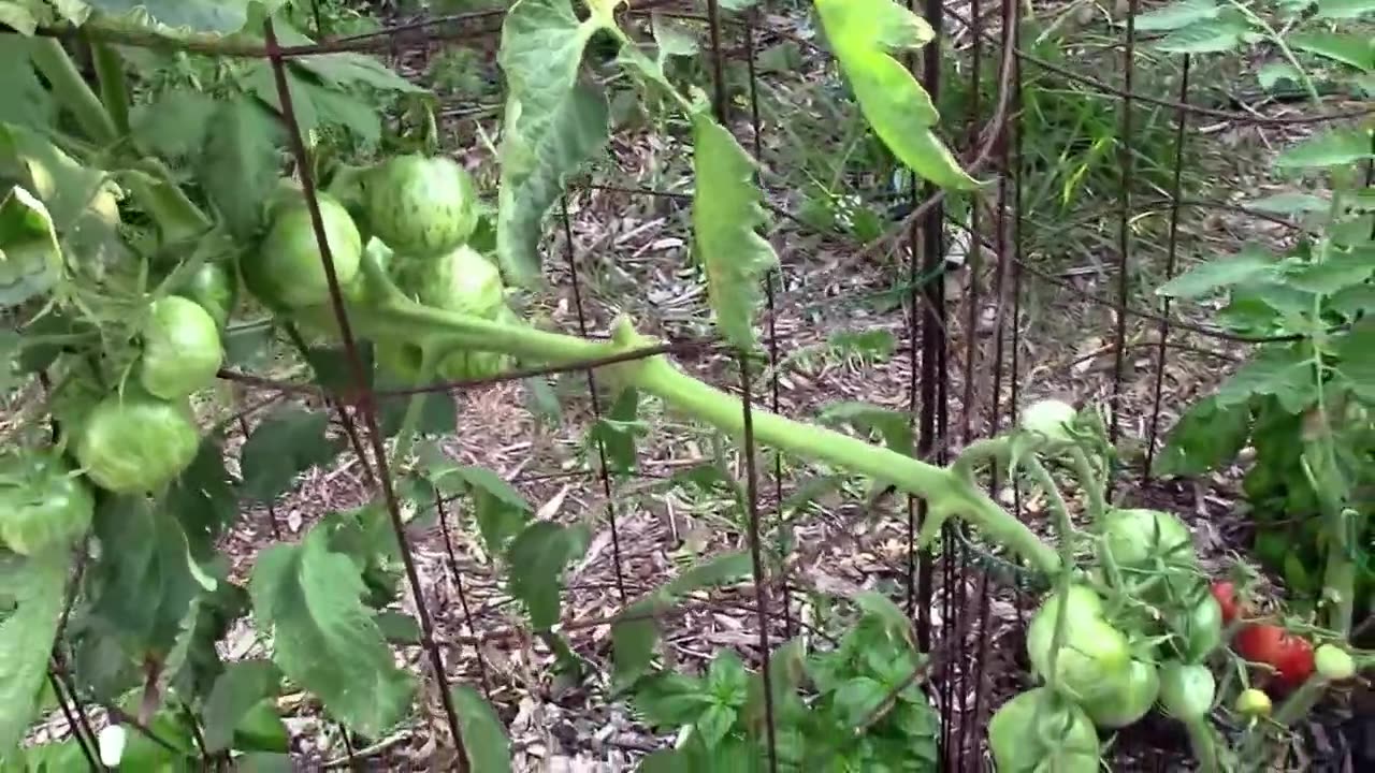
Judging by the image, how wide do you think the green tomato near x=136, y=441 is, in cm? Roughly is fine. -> 5 cm.
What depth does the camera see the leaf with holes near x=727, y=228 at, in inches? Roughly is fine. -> 32 in.
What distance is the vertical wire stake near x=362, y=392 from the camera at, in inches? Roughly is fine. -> 34 in.
